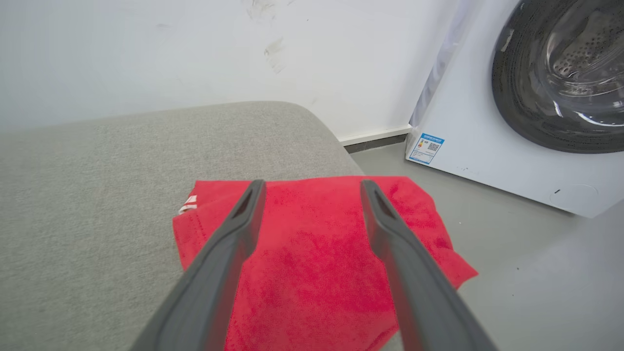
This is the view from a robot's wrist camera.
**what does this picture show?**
a gripper's two dark fingers are over a piece of red fabric at the edge of a grey padded surface, with a white front-loading washing machine nearby.

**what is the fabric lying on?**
it's on a grey, fabric-covered surface and hangs over its edge.

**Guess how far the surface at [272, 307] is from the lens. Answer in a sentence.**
The depth is 5.7 inches.

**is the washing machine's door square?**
no, it's round

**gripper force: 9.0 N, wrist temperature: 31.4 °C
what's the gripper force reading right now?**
the gripper force is 9.0 N.

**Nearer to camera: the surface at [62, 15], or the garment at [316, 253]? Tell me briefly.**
The garment at [316, 253], it seems.

